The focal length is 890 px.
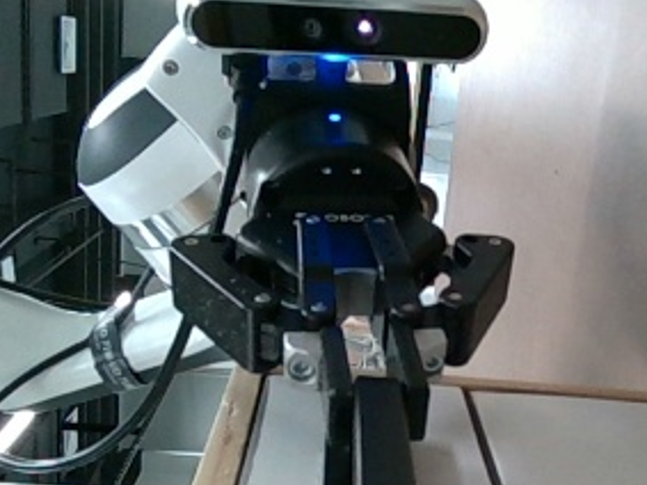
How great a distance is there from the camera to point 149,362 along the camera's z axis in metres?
0.494

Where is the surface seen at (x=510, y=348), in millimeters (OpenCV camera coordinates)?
(172, 97, 792)

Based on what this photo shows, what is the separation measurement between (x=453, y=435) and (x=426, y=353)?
0.151 ft

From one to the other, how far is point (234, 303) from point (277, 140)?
7.4 centimetres

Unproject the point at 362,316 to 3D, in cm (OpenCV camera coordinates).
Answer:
(1.3, 2.3, 27.7)

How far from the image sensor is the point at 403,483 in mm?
185

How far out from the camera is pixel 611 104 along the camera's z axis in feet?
1.850

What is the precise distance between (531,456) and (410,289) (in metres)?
0.070

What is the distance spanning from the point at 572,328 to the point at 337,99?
0.332m

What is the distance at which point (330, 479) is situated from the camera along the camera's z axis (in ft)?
0.732

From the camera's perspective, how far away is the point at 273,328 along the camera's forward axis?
0.910ft

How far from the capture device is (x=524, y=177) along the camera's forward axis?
31.85 inches

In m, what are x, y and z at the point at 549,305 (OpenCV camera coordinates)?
(0.177, 0.049, 0.675)

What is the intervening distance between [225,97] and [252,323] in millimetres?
164

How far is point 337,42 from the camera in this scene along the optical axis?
313 mm

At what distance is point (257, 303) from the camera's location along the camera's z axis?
11.03 inches

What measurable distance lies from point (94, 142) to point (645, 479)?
0.950 ft

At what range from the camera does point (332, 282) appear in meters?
0.281
